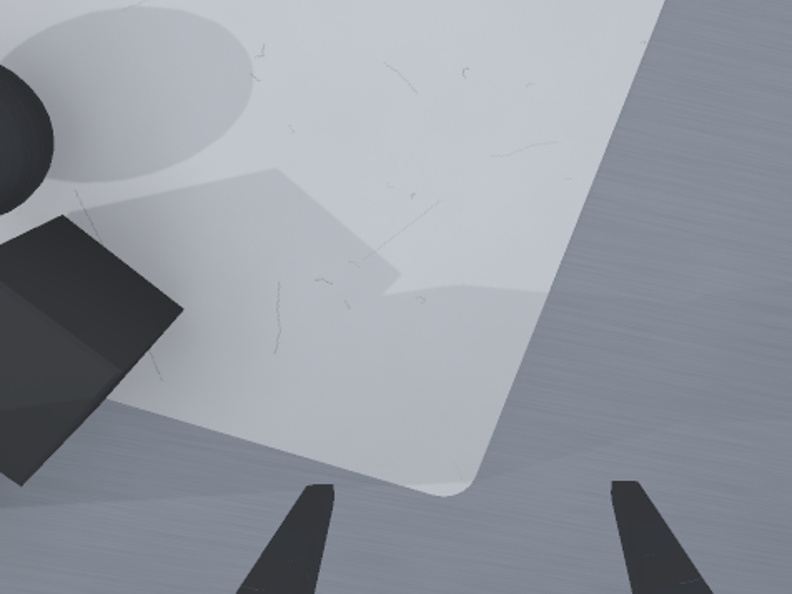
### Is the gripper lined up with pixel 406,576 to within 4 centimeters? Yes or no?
No.

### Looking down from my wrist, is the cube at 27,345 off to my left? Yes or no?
Yes.

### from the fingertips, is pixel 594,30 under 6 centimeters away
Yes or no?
No.

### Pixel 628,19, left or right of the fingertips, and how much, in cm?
The lateral move that lines the hand up with pixel 628,19 is 4.3 centimeters right.

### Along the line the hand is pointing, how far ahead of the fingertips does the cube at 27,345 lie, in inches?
The approach-axis offset between the TCP and the cube at 27,345 is 0.9 inches.

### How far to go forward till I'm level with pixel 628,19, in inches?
Along the tool axis, pixel 628,19 sits beyond the tool tip by 2.7 inches.

